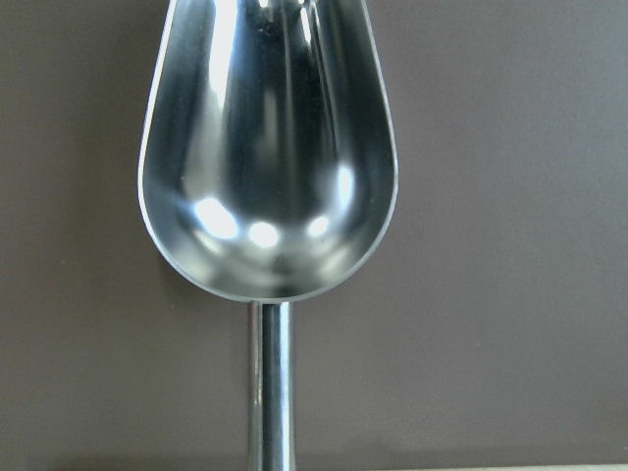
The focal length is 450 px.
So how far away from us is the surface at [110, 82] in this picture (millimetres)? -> around 208 millimetres
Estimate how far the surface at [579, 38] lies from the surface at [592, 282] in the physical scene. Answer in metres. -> around 0.11 metres
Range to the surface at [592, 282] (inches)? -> around 9 inches
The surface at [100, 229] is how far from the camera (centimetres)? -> around 22 centimetres
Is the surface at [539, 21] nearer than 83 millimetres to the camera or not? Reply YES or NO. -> NO
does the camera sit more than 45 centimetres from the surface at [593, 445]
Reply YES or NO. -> NO
